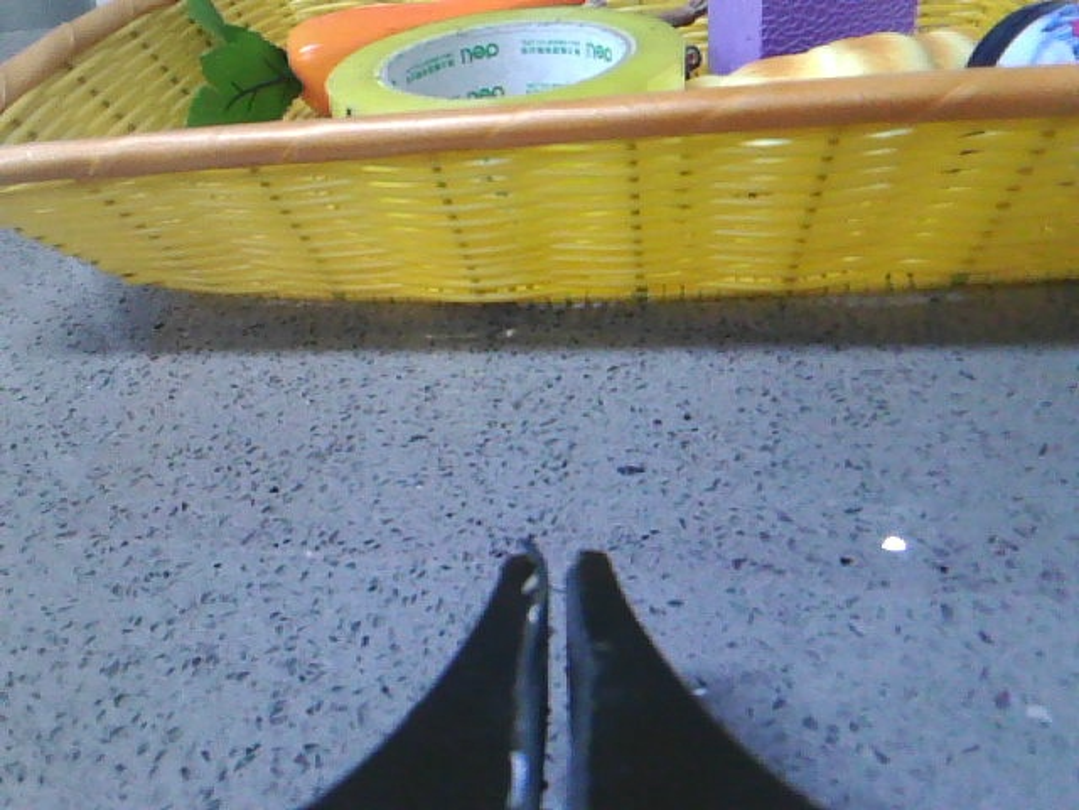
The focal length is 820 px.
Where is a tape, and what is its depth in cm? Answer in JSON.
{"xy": [504, 61], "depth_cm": 30.0}
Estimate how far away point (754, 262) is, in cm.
21.7
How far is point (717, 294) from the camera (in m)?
0.235
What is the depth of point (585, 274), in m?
0.229
